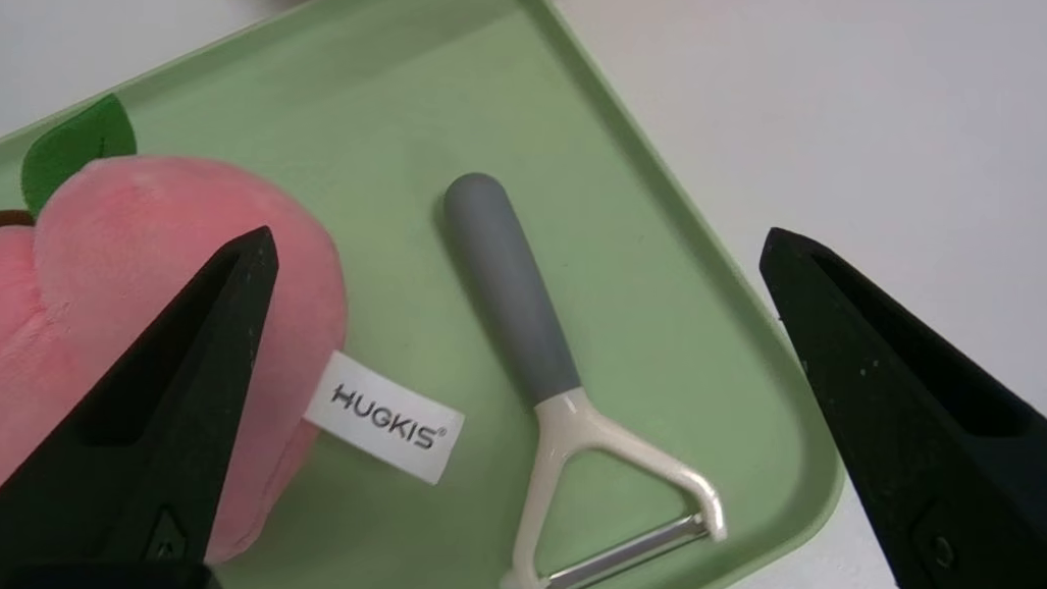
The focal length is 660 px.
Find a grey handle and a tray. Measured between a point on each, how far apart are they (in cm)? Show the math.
Grey handle: pixel (485, 227), depth ≈ 22.9 cm
Tray: pixel (422, 79), depth ≈ 27.9 cm
Gap in the image plane ≈ 7.0 cm
Depth gap = 27.9 - 22.9 = 5.0 cm
Straight-line distance = sqrt(gap in the image plane^2 + depth gap^2) = sqrt(7.0^2 + 5.0^2) = 8.6 cm
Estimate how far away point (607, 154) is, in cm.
25.7
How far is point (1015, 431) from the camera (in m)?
0.08
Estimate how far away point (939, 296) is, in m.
0.23
